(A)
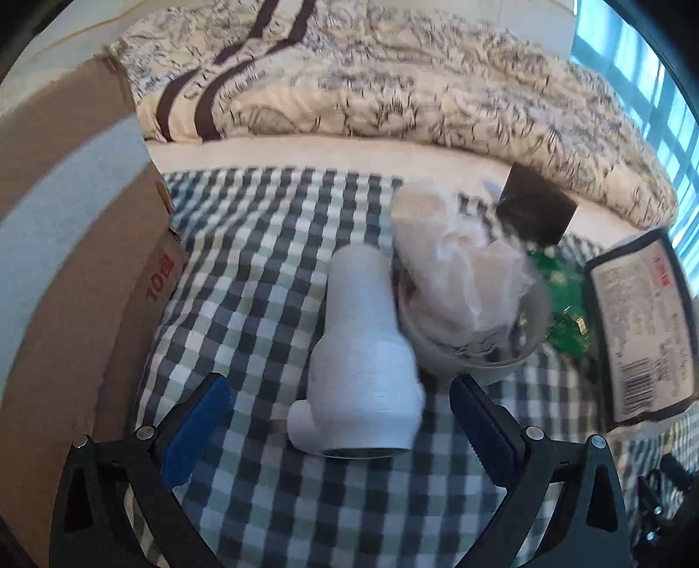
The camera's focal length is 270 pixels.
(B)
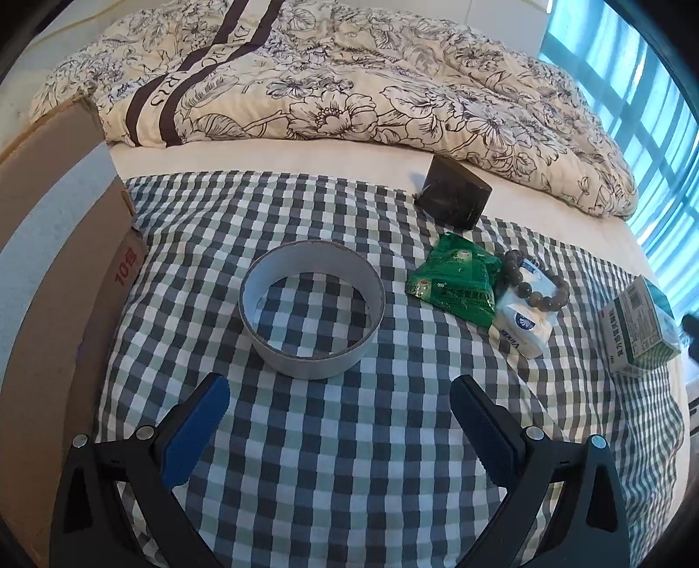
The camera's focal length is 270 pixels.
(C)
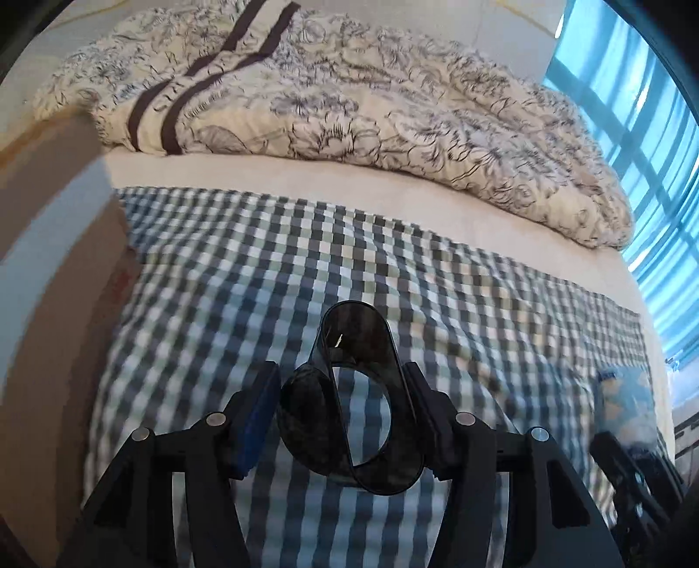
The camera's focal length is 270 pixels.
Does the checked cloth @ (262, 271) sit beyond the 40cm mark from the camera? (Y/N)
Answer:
N
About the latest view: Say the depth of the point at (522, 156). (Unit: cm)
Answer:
It's about 30.1cm away.
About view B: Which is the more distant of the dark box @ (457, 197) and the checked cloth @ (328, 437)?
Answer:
The more distant is the dark box.
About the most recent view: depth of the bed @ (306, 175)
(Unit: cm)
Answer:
28.9cm.
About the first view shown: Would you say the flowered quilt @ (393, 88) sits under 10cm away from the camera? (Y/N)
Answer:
N
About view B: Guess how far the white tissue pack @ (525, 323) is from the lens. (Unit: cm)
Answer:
It's 15.4cm away.
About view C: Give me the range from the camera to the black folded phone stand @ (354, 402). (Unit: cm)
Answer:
Its depth is about 15.2cm.
